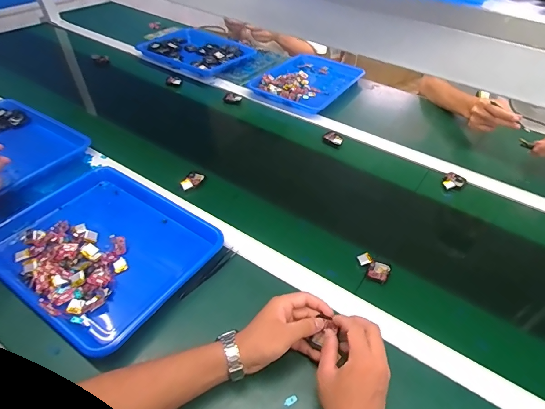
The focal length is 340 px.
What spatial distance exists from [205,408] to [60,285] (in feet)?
0.956

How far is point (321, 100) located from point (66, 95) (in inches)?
37.04

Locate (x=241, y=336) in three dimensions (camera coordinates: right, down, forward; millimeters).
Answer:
(-36, 162, 428)

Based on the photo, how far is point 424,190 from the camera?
0.707 meters

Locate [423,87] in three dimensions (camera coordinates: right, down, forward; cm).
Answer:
(43.7, -33.8, 95.7)

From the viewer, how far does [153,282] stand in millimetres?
559

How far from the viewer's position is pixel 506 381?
45.8cm

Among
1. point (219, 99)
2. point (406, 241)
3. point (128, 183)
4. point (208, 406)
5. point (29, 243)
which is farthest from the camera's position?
point (406, 241)

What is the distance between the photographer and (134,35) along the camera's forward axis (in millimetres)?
1589

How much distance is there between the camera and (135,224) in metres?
0.637

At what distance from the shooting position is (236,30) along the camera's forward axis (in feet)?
3.955

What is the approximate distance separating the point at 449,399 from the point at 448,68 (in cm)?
40.1

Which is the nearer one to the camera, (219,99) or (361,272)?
(361,272)

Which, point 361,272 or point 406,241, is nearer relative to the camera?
point 361,272

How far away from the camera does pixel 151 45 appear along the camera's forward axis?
3.652 feet

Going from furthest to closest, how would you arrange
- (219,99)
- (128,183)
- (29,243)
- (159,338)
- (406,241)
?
(406,241), (219,99), (128,183), (29,243), (159,338)

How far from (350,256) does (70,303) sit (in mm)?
426

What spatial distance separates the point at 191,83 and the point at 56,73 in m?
0.643

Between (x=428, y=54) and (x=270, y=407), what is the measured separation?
1.402ft

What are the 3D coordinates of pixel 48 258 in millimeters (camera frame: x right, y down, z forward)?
(-340, 83, 561)

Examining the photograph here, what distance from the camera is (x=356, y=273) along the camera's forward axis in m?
0.560

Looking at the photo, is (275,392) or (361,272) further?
(361,272)

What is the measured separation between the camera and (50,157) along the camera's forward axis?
0.735m
